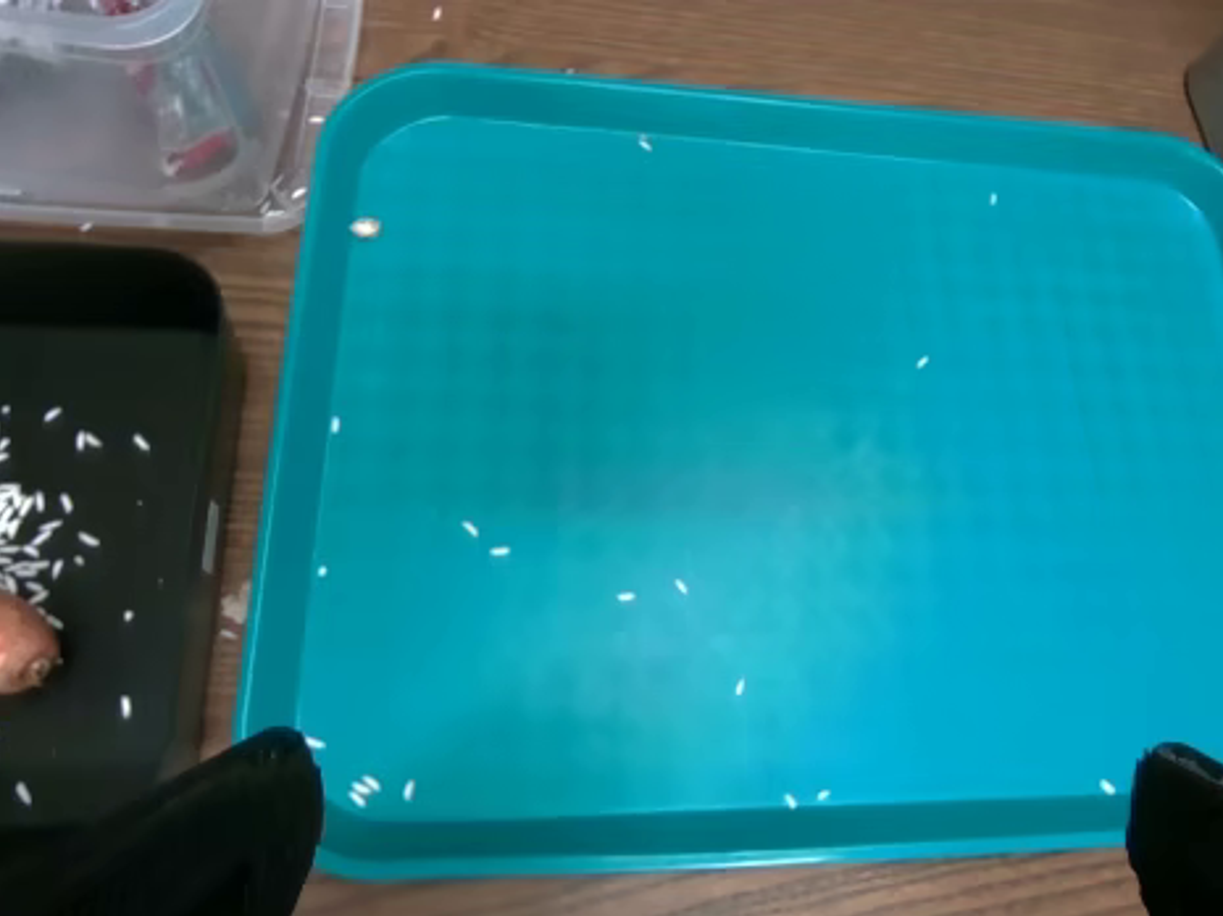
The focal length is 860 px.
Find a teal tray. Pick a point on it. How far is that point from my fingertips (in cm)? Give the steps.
Where the fingertips would meet: pixel (719, 779), depth ≈ 9.5 cm
Teal tray: pixel (798, 525), depth ≈ 32.4 cm
Ahead = object depth - fingertip depth = 32.4 - 9.5 = 22.9 cm
Right of the fingertips ≈ 2.7 cm
Down from the fingertips ≈ -1.5 cm
Total distance = √(ahead² + right² + down²) = √(22.9² + 2.7² + (-1.5)²) = 23.1 cm
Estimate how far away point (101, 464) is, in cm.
28.9
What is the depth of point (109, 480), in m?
0.287
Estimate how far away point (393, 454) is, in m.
0.307
